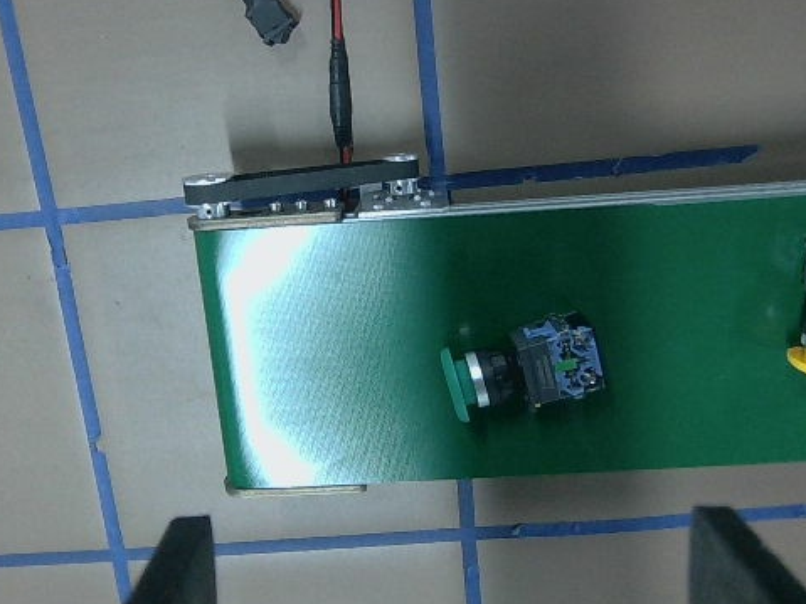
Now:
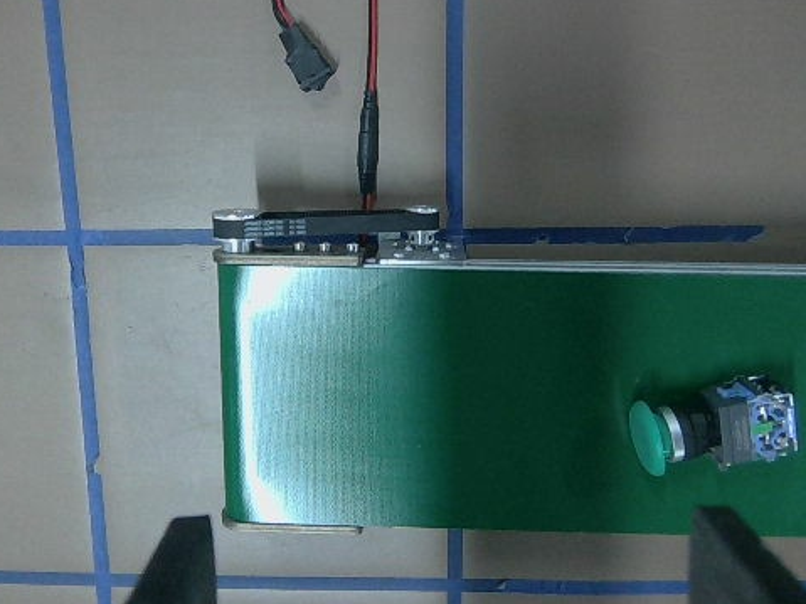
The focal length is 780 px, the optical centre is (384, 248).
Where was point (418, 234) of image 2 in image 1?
[399, 184]
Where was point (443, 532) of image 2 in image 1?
[451, 483]
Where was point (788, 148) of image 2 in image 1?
[778, 61]
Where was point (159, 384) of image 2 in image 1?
[153, 358]
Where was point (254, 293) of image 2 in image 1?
[234, 258]
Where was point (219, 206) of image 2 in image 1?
[192, 172]
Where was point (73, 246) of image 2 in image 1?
[50, 226]
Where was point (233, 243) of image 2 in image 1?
[206, 208]
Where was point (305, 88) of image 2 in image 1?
[269, 41]
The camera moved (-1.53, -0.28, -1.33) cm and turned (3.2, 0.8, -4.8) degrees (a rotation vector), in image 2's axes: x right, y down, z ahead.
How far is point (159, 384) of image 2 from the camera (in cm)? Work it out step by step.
Match in image 1: (153, 358)
Lens distortion: small
Without the rotation = (153, 358) rotated by (-3.2, -0.8, 4.8) degrees = (129, 383)
Shift in x = 129 - 159 = -30 px
Pixels from centre = 129 - 384 = -255 px
Depth = (focal length · move right - pixels from centre · move ahead) / shift = (780 · (-1.53) - (-255) · (-1.33)) / (-30) = (-1193.4 - 339.15) / (-30) = -1532.55 / (-30) = 51.1 cm
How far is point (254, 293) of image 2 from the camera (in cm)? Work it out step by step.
Match in image 1: (234, 258)
Lens distortion: small
Without the rotation = (234, 258) rotated by (-3.2, -0.8, 4.8) degrees = (220, 289)
Shift in x = 220 - 254 = -34 px
Pixels from centre = 220 - 384 = -164 px
Depth = (focal length · move right - pixels from centre · move ahead) / shift = (780 · (-1.53) - (-164) · (-1.33)) / (-34) = (-1193.4 - 218.12) / (-34) = -1411.52 / (-34) = 41.5 cm
